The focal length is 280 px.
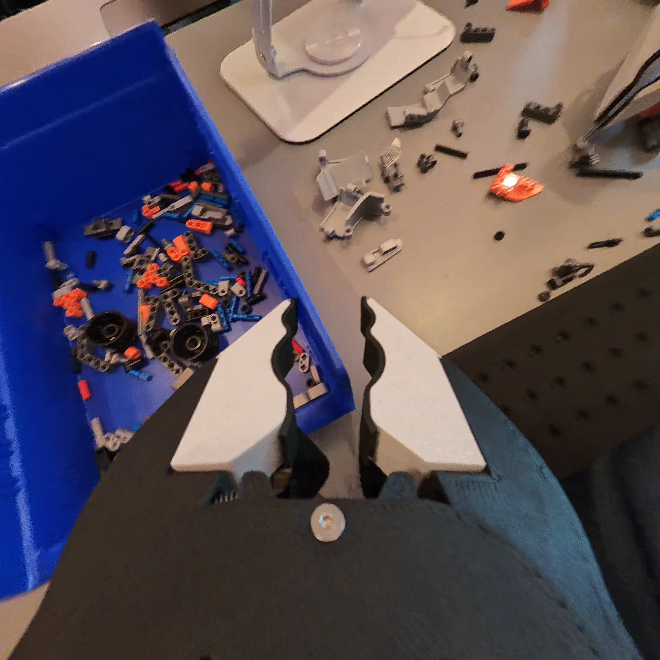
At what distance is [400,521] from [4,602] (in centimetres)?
32.7

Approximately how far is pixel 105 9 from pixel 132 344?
1.577ft

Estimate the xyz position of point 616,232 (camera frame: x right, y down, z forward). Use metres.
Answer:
(0.235, -0.080, 0.227)

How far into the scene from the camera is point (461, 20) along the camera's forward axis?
30.4 centimetres

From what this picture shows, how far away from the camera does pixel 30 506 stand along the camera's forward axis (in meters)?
0.162

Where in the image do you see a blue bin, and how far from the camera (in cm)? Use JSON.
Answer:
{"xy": [118, 150], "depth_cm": 23.8}

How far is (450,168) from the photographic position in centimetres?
25.8

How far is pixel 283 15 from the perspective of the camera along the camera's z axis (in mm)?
333

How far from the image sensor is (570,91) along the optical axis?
0.874 ft

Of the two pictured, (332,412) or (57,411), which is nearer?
(332,412)

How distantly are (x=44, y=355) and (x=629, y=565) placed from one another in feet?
1.394

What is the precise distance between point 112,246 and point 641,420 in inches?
17.17

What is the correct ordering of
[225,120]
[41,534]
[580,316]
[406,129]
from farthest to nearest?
[225,120]
[406,129]
[580,316]
[41,534]

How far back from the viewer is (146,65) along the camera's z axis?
0.203 m

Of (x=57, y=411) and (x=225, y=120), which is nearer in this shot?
(x=57, y=411)

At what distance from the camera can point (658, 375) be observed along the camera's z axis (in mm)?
179

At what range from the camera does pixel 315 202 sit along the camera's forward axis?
0.263 m

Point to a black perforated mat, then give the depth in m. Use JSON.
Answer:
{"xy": [571, 356], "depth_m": 0.187}

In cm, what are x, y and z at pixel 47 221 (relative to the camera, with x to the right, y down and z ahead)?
(-26.4, -10.1, 25.9)
